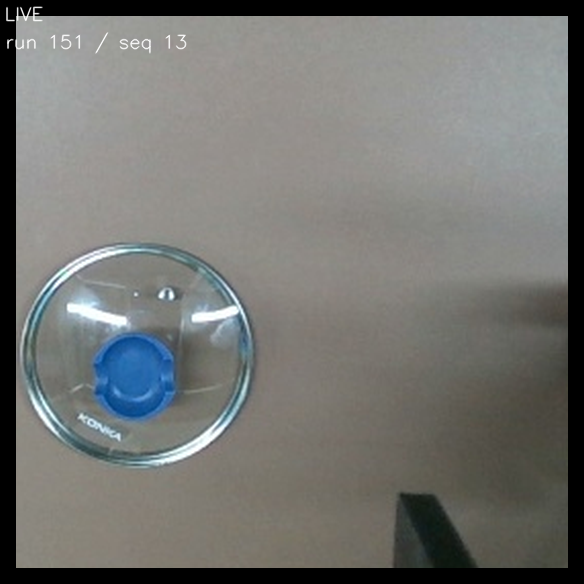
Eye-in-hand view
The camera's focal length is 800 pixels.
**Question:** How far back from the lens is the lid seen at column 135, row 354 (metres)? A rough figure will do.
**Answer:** Its depth is about 0.53 m.

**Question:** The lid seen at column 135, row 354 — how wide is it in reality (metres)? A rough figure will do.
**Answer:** 0.17 m

